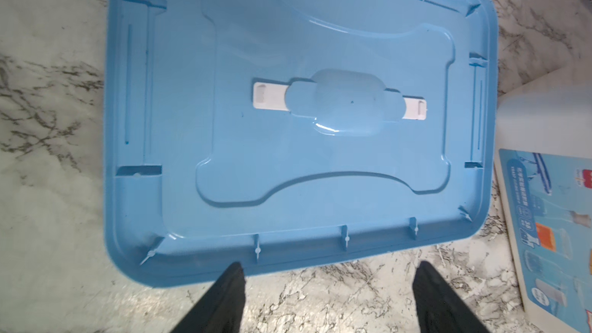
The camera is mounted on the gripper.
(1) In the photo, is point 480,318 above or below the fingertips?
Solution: below
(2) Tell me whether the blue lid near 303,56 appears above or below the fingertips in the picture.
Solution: above
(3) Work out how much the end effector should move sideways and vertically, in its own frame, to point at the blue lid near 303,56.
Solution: left by 1.7 cm, then up by 4.6 cm
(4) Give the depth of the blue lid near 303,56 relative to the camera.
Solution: 20.8 cm
